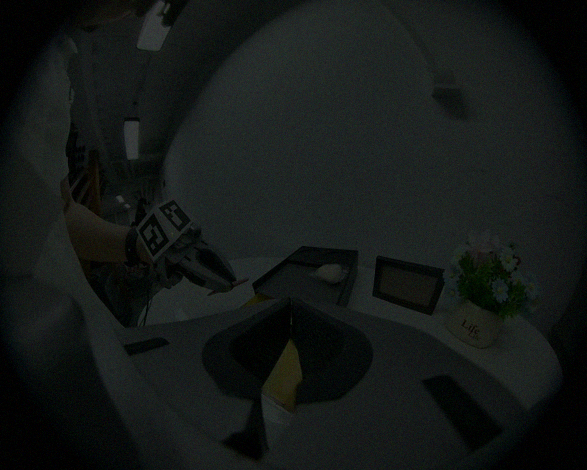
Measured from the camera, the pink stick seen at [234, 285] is 10 inches away.
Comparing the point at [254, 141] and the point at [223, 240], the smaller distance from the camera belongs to the point at [254, 141].
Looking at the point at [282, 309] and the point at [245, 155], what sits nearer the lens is the point at [282, 309].
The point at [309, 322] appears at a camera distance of 3 inches.
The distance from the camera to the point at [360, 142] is 14 inches.
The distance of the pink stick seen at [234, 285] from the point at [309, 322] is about 8 inches.
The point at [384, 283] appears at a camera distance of 11 inches.
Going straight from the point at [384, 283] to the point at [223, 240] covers 42 inches.
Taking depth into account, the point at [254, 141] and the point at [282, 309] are 29 inches apart.
